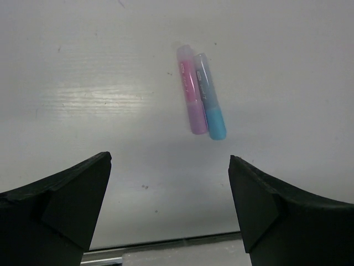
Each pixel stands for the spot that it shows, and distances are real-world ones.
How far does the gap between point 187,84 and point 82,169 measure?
0.665ft

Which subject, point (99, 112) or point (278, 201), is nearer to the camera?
point (278, 201)

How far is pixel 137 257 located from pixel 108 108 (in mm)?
212

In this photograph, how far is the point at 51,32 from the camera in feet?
0.877

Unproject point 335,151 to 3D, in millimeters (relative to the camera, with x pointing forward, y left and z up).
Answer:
(344, -253, -27)

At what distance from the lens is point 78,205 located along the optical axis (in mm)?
104

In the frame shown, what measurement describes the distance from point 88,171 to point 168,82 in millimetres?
205

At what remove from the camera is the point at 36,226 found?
0.073 m

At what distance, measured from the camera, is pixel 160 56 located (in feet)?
0.950

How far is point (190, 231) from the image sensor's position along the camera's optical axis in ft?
1.053

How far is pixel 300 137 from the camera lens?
1.090ft

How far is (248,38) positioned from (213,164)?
18.5 cm

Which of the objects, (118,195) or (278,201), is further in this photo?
(118,195)

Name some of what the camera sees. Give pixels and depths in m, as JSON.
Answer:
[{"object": "table", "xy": [82, 56], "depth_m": 0.275}]

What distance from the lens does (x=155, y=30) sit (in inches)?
11.23

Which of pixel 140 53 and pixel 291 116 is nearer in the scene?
pixel 140 53

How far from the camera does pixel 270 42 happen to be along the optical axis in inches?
12.22

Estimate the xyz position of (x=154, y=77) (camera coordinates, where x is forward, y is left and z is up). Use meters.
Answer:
(0.291, 0.030, 0.076)
